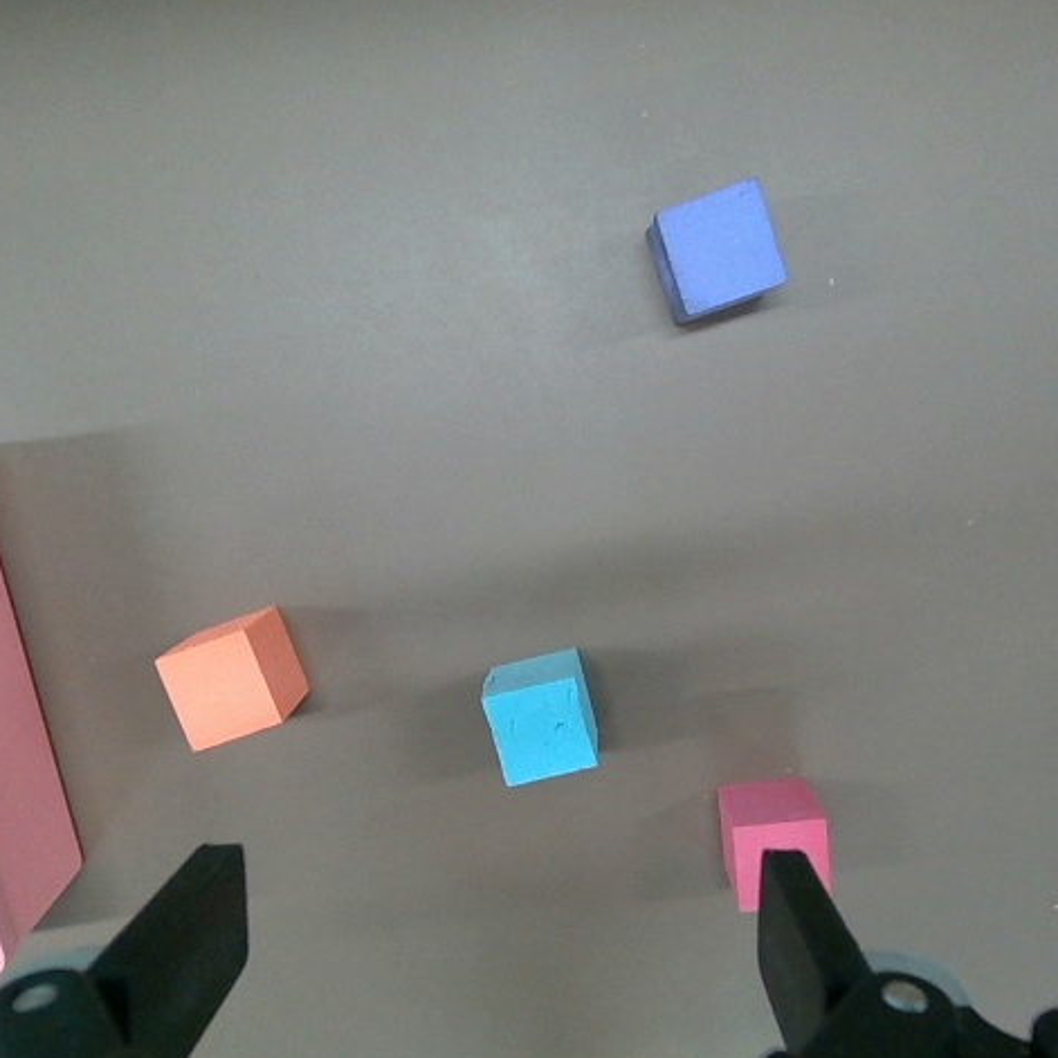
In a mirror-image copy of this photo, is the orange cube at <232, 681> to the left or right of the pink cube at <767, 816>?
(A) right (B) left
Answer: (A) right
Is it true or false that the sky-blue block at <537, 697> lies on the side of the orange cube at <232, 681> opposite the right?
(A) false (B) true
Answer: (A) false
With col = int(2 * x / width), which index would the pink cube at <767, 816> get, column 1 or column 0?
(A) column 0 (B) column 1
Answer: (B) column 1
